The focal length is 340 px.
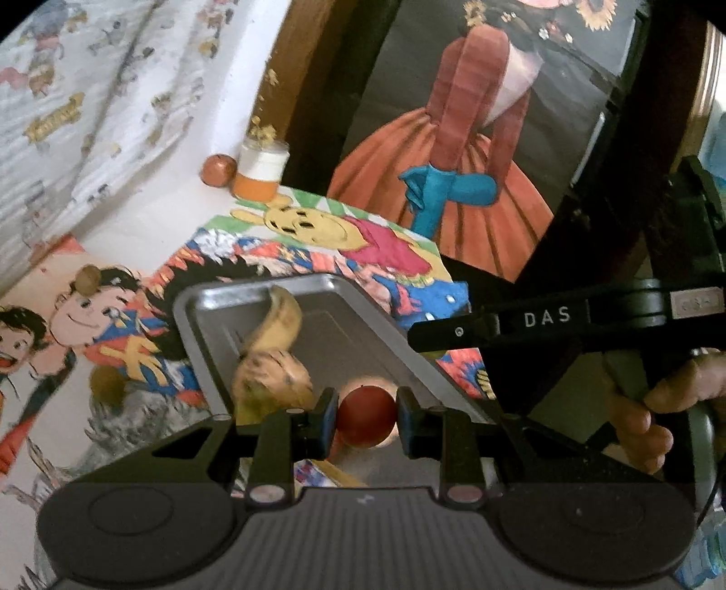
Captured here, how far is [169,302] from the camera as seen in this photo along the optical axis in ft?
0.912

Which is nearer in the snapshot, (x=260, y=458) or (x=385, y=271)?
(x=260, y=458)

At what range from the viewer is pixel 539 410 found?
0.876 m

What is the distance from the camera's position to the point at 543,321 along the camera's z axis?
0.128 metres

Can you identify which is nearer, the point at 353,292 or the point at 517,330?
the point at 517,330

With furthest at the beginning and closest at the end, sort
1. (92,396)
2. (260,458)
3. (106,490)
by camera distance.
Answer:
1. (92,396)
2. (260,458)
3. (106,490)

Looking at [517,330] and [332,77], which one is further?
[332,77]

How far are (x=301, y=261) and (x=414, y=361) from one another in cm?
18.9

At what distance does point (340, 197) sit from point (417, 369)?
0.643 m

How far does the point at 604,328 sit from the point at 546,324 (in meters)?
0.026

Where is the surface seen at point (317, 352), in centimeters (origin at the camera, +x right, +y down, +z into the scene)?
(-4.3, 3.4, 29.8)

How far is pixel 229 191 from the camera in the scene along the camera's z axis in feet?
1.784

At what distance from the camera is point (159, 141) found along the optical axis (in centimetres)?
34.1

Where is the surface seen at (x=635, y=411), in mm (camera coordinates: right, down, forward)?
(139, 50, 126)

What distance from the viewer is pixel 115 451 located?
0.152 m

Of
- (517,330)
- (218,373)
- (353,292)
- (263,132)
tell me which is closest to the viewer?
(517,330)

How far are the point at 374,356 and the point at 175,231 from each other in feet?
0.988

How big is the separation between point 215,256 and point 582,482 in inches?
15.75

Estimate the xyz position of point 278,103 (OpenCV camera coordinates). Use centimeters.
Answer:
(-15.9, -38.9, 51.6)

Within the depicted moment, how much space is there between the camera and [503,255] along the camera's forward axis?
2.935 feet

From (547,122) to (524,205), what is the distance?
0.246 meters

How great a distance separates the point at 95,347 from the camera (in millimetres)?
201

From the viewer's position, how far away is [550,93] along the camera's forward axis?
0.624 meters
